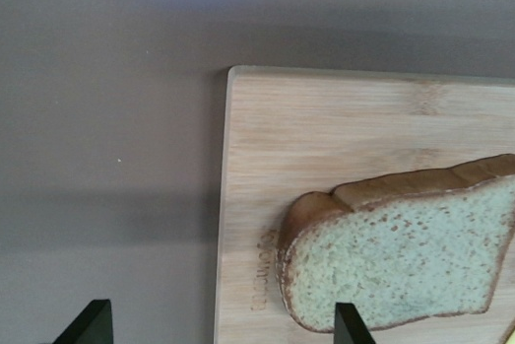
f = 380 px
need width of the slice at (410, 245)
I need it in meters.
0.142
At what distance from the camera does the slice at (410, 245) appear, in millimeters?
219
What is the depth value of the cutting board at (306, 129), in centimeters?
19.0
